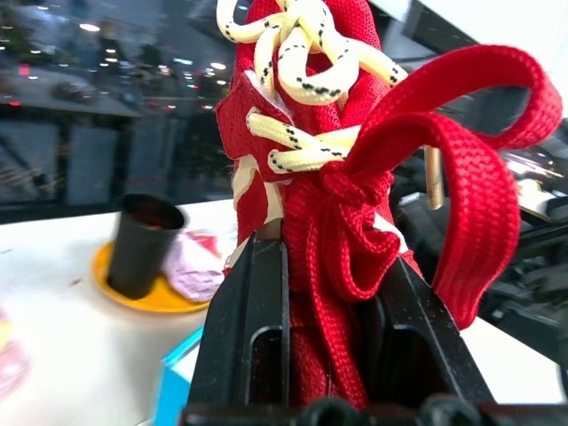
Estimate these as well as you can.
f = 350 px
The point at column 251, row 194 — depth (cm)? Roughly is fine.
11 cm.
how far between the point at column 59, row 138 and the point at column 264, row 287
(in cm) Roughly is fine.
121 cm.
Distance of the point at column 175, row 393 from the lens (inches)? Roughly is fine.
10 in.
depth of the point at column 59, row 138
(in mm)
1040 mm.
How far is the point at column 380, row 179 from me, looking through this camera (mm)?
66 mm.
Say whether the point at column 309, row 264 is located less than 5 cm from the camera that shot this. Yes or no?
No.
